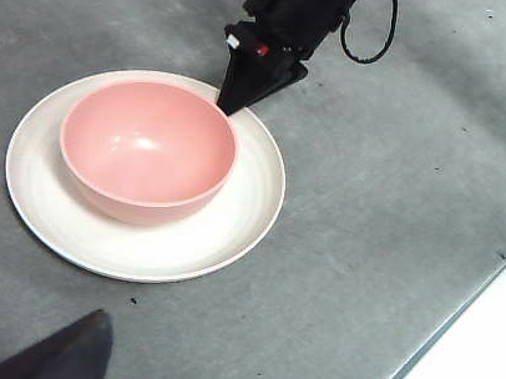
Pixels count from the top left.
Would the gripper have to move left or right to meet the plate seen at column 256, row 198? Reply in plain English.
With respect to the fingers, the plate seen at column 256, row 198 is located on the left.

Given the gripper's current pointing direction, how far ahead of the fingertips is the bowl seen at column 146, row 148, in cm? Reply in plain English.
The bowl seen at column 146, row 148 lies ahead of the gripper tips, along the gripper axis, by 34.4 cm.

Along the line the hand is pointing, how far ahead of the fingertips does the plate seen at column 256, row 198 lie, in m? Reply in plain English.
In the pointing direction, the distance still to close between the jaws and the plate seen at column 256, row 198 is 0.325 m.

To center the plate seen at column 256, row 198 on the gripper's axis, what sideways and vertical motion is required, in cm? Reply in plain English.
Aligning the claw with the plate seen at column 256, row 198 in the gripper's frame takes 5.6 cm to the left and 10.1 cm down.

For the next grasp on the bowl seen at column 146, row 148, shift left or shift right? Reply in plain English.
From the hand's current position, the bowl seen at column 146, row 148 is to the left.

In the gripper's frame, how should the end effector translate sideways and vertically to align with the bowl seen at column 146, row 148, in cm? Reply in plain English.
To center the bowl seen at column 146, row 148 on the tool axis, the gripper moves 14.7 cm to the left and 6.4 cm down.

